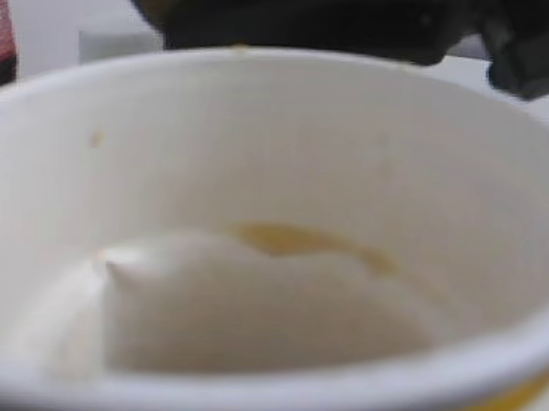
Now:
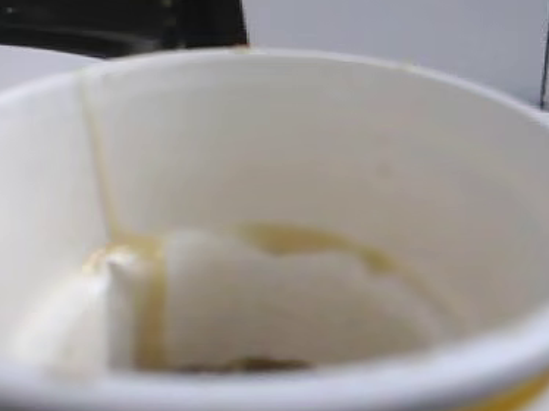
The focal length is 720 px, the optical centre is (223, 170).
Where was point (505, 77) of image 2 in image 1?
out of view
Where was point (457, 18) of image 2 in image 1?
out of view
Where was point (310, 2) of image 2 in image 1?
out of view
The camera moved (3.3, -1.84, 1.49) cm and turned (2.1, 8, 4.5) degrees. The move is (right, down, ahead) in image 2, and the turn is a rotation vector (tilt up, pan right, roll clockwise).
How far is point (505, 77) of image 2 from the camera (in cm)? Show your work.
Same point in image 1: out of view, so can't triangulate
Estimated depth ~ 63.6 cm
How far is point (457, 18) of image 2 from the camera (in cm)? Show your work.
Same point in image 1: out of view, so can't triangulate
Estimated depth ~ 63.9 cm
